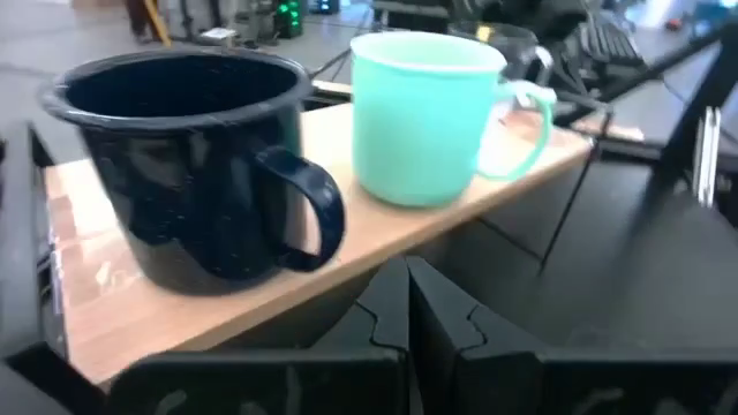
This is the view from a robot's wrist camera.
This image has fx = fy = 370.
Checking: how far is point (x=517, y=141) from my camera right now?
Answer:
33 centimeters.
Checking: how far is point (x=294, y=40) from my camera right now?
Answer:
482 centimeters.
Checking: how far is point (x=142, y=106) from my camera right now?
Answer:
18 centimeters.
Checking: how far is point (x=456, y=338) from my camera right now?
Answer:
6 centimeters.
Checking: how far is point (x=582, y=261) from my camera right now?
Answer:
43 centimeters.
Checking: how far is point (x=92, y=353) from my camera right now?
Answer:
15 centimeters.
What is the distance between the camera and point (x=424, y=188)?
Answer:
22 centimeters.
